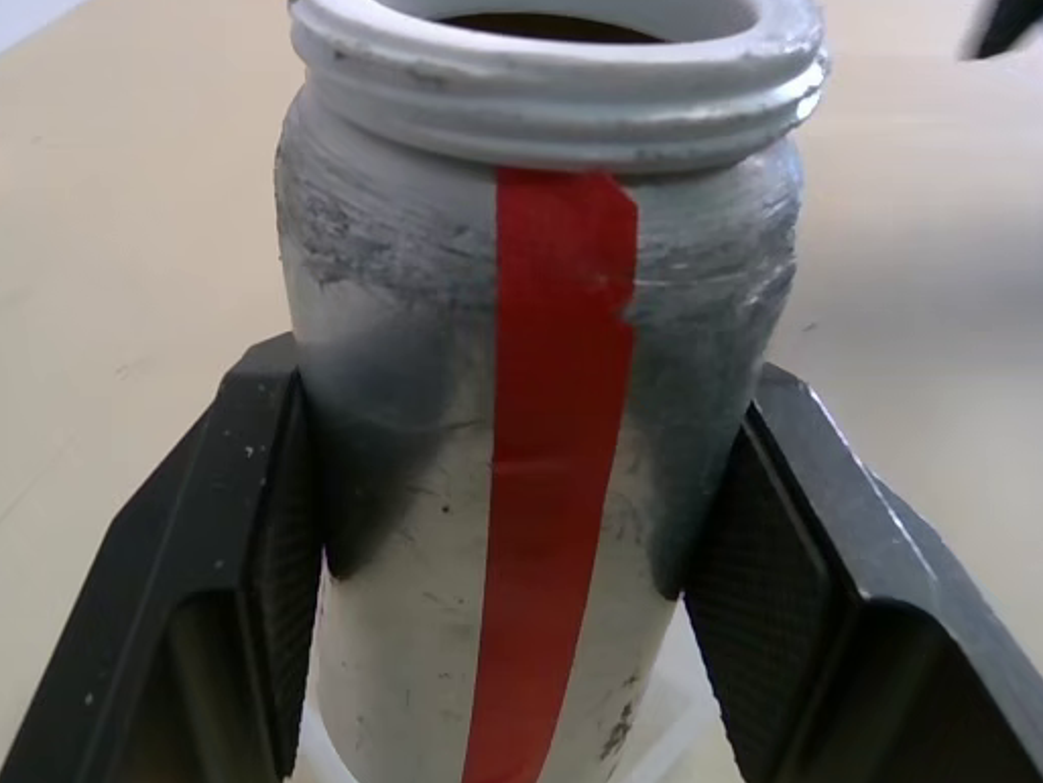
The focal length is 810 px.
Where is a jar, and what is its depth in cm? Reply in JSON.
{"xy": [539, 177], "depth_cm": 5.6}
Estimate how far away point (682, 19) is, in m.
0.07
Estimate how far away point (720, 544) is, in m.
0.07
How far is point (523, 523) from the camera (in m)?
0.07
